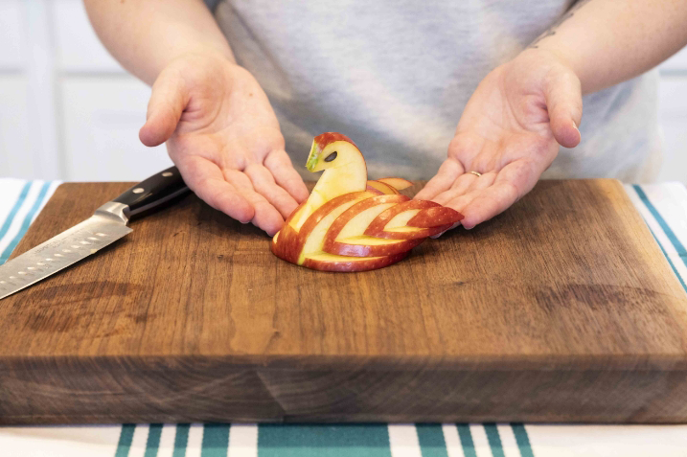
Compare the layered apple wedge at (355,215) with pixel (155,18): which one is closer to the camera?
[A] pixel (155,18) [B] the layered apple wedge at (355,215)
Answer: [B] the layered apple wedge at (355,215)
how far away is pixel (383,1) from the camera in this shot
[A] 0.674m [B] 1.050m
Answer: [A] 0.674m
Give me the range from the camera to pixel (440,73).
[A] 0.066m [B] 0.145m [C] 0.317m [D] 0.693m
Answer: [D] 0.693m
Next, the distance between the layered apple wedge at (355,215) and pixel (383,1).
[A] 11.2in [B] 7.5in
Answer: [B] 7.5in
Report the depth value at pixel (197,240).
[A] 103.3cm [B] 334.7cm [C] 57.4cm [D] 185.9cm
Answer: [C] 57.4cm
